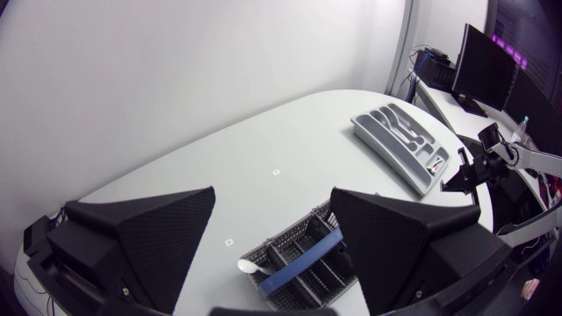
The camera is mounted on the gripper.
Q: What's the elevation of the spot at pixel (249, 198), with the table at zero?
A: approximately 0.0 inches
